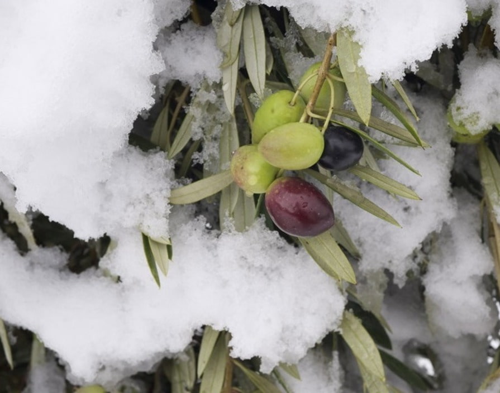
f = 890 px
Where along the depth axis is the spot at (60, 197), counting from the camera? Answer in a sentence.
The z-distance from the camera to the spot at (60, 197) is 315 millimeters.

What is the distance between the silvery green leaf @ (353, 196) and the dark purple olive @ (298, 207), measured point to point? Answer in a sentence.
From the silvery green leaf @ (353, 196) to the dark purple olive @ (298, 207) it is 34 millimeters.

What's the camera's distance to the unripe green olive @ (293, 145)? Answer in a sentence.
The image puts the unripe green olive @ (293, 145) at a depth of 270 millimeters.

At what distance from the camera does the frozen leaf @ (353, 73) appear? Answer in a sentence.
In camera coordinates, the frozen leaf @ (353, 73) has a depth of 276 millimeters.

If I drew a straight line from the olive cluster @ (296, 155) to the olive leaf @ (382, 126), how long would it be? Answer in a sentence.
The real-world distance between the olive cluster @ (296, 155) and the olive leaf @ (382, 126) is approximately 48 millimeters.

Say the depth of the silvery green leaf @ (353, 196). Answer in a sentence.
Seen from the camera, the silvery green leaf @ (353, 196) lies at a depth of 308 millimeters.

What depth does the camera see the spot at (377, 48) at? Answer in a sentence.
The distance from the camera to the spot at (377, 48) is 277 millimeters.

